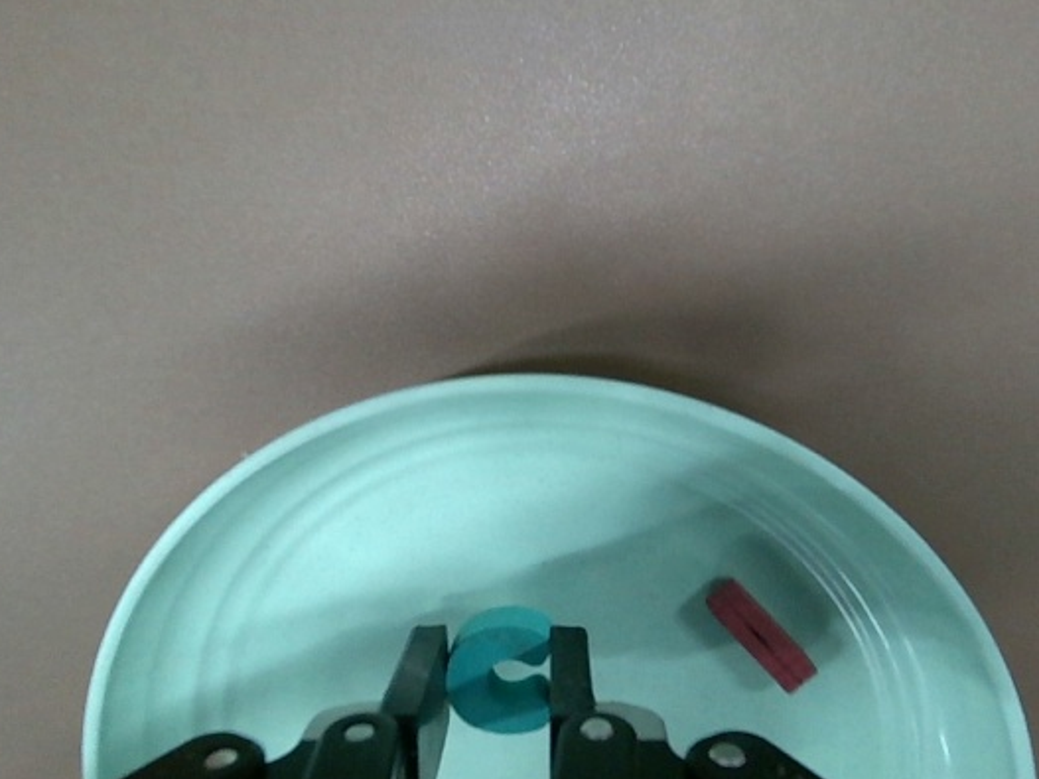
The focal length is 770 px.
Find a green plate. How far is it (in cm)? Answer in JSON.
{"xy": [592, 501], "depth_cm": 16.0}
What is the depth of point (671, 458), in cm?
15.1
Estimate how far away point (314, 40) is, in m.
0.154
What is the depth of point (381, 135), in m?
0.157
